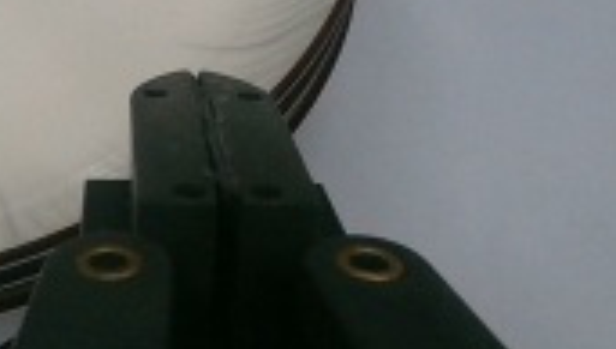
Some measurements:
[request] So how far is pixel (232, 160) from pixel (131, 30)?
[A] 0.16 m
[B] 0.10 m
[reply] [B]
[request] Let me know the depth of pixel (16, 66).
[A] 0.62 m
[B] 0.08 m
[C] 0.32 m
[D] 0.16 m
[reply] [D]
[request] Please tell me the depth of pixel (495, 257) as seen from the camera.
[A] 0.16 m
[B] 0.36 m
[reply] [A]
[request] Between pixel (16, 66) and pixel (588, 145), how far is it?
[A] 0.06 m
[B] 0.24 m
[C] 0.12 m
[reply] [C]
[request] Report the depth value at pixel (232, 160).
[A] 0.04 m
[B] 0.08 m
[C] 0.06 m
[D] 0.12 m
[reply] [B]
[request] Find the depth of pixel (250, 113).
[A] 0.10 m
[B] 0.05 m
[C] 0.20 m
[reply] [A]
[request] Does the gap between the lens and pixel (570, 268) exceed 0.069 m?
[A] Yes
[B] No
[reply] [A]
